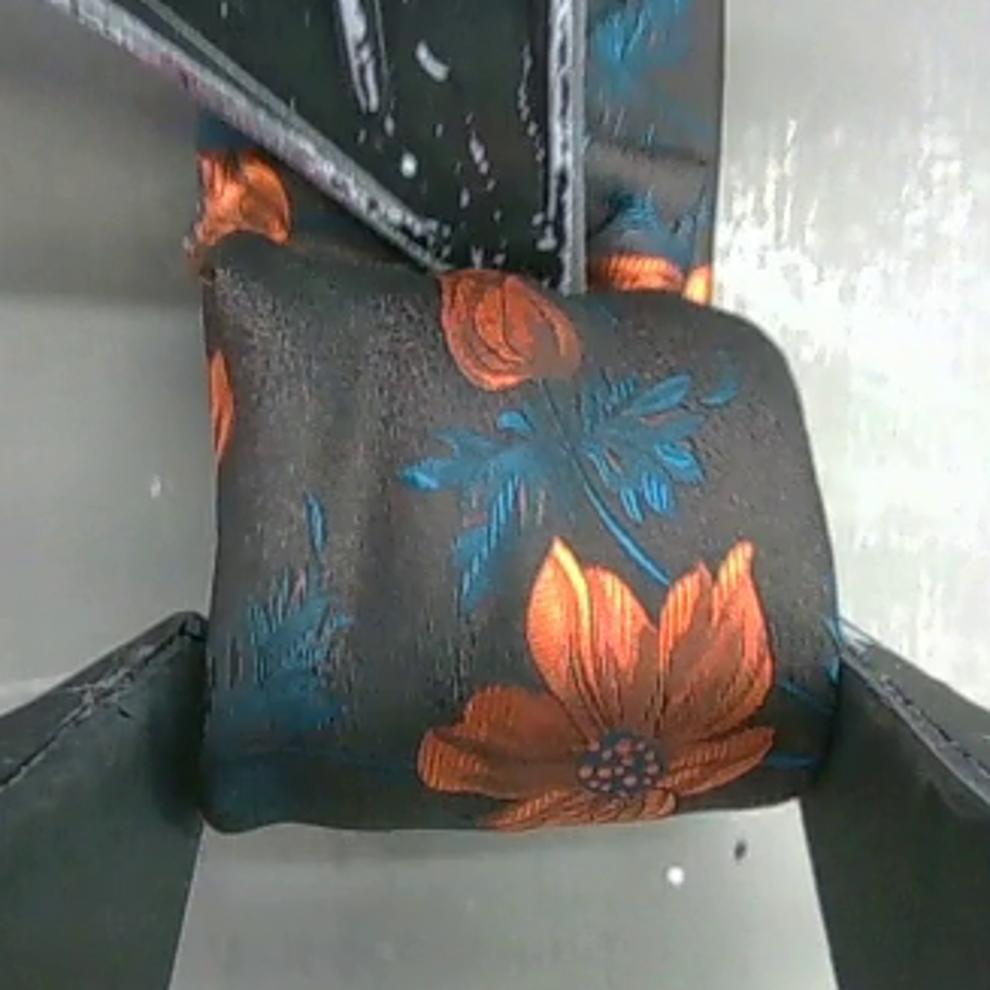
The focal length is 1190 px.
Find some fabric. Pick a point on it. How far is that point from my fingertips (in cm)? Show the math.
Where the fingertips would meet: at (498, 642), depth: about 14.9 cm
Fabric: at (525, 561), depth: about 12.0 cm
Forward = object depth - fingertip depth = 12.0 - 14.9 = -2.9 cm
Right of the fingertips: about 0.3 cm
Down from the fingertips: about -1.2 cm
Straight-line distance = sqrt(forward^2 + right^2 + down^2) = sqrt((-2.9)^2 + 0.3^2 + (-1.2)^2) = 3.2 cm
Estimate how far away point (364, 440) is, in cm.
12.4
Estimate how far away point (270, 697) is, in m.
0.12
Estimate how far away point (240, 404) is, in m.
0.12
